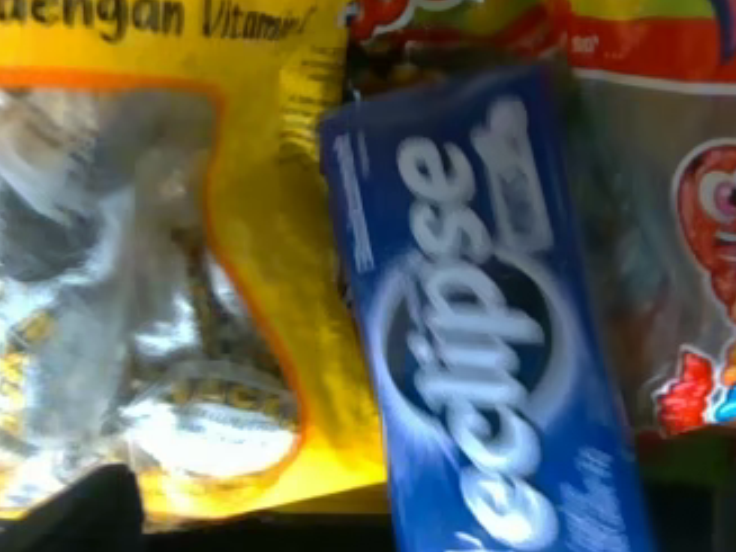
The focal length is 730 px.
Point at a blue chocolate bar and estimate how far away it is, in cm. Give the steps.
Location: (516, 494)
Edges: (370, 362), (587, 315)
Size in pixels = √((587 - 370)² + (362 - 315)²) = 222 px
True size ≈ 3.3 cm
Distance = focal length · true size / size in pixels = 730 · 3.3 / 222 = 10.9 cm
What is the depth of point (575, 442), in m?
0.11
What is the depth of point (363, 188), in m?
0.11
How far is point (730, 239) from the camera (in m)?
0.10
